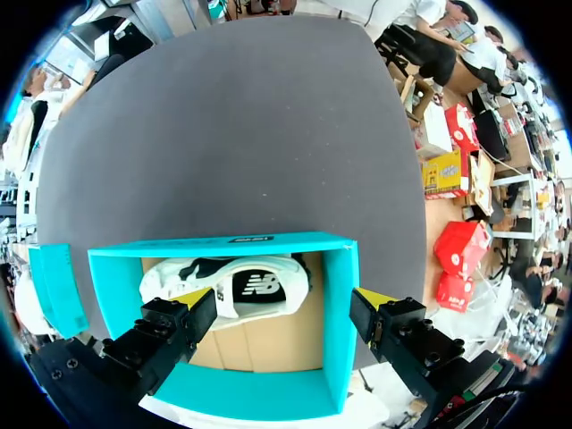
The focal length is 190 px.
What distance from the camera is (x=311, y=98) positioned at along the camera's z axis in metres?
0.314

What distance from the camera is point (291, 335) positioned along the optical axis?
0.302 meters

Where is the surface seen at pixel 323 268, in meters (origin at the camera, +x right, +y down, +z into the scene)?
(0.065, 0.084, 0.307)

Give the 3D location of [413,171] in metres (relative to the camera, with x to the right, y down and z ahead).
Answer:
(0.267, -0.099, 0.317)

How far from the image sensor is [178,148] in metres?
0.308

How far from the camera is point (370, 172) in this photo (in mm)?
315

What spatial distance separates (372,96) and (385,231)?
291mm

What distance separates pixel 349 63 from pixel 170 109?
1.408 ft

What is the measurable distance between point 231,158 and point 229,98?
13.6 cm

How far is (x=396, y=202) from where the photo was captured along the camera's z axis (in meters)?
0.315

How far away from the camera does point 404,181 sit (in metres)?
0.316

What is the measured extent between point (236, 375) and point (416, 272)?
1.426 ft

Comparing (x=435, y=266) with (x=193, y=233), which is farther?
(x=435, y=266)

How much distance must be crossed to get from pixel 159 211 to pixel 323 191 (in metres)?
0.308

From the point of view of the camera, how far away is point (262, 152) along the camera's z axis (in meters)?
0.311

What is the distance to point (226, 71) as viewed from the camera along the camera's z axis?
0.312 metres

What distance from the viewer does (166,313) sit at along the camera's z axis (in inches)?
2.41

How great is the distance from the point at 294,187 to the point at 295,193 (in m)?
0.011

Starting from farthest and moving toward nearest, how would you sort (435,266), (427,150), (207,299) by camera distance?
1. (435,266)
2. (427,150)
3. (207,299)

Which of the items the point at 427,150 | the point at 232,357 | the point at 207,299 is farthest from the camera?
the point at 427,150

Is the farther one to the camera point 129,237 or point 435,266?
point 435,266

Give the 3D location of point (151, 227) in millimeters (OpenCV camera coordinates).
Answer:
(-261, 17, 305)

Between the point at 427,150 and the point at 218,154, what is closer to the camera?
the point at 218,154
